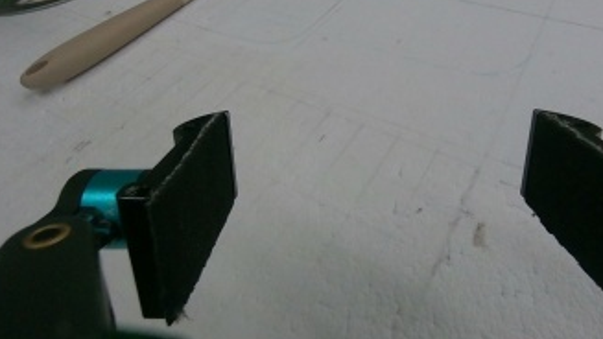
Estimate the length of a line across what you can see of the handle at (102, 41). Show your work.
Actual span ~ 1.9 cm
Endpoints: (94, 28), (109, 53)
Span in pixels = sqrt((109 - 94)**2 + (53 - 28)**2) = 29 px
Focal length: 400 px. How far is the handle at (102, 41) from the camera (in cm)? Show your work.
Distance = focal length * actual span / span in pixels = 400 * 1.9 / 29 = 26.2 cm
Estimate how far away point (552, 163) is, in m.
0.092
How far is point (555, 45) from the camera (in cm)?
23.1
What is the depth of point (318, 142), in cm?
19.7
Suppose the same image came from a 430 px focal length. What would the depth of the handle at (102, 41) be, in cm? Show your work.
Distance = focal length * actual span / span in pixels = 430 * 1.9 / 29 = 28.2 cm
